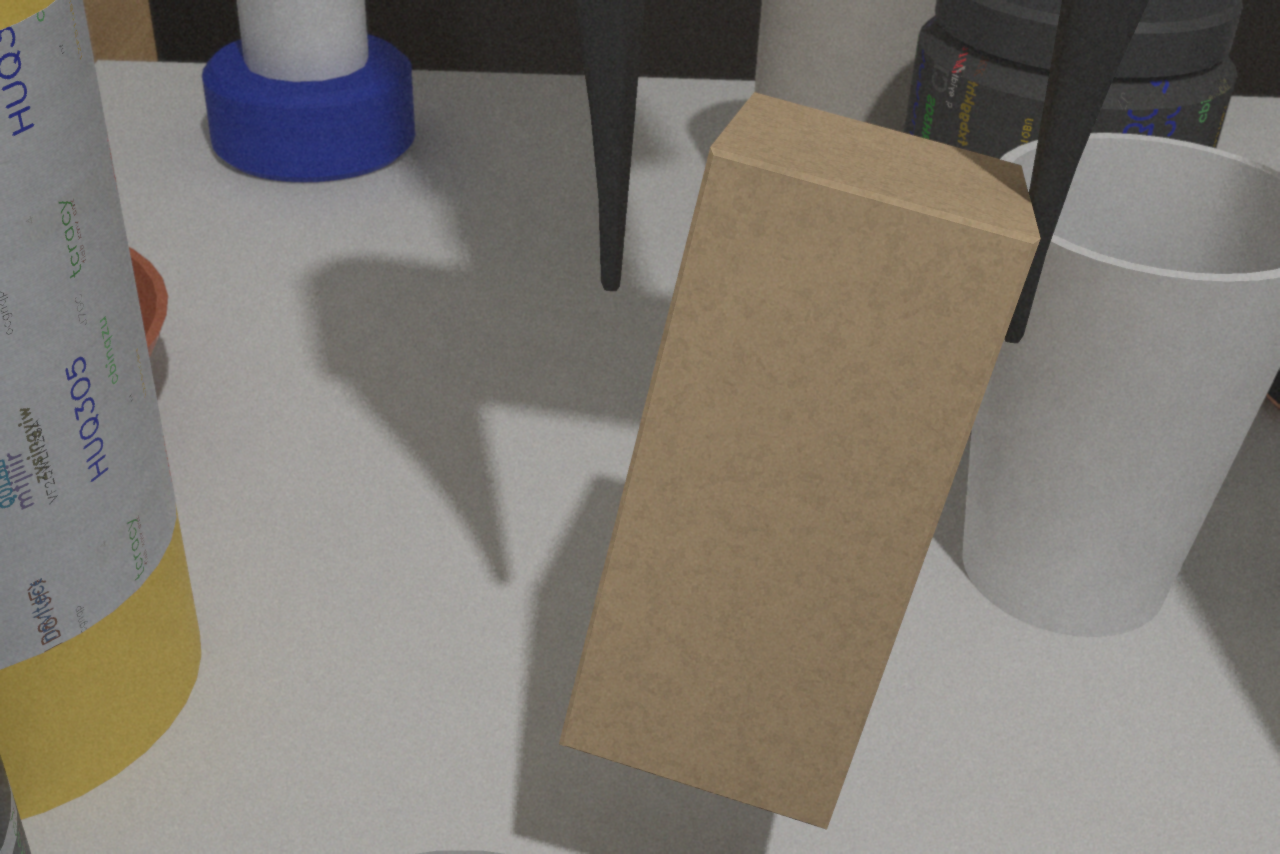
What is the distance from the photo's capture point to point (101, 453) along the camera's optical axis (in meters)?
0.263

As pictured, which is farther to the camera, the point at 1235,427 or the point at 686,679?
the point at 1235,427

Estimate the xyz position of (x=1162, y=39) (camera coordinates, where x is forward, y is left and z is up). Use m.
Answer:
(0.344, -0.127, 0.094)

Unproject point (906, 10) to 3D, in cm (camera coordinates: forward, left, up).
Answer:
(43.8, -8.2, 12.9)

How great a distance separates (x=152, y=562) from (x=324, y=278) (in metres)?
0.202

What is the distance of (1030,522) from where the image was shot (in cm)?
32.8

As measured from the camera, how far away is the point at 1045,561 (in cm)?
33.1

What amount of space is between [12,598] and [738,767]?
135mm

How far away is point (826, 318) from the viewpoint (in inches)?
7.94

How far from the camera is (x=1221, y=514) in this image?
1.262 ft

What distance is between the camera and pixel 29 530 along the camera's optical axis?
0.255m

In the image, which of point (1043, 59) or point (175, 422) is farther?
point (175, 422)

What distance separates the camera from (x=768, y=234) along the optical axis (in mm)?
199

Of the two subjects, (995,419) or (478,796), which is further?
(995,419)

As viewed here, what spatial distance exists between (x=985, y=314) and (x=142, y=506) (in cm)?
17.1

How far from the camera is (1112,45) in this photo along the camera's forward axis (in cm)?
19.8

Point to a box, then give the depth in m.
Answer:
(796, 450), 0.210 m

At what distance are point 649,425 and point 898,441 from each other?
37 mm
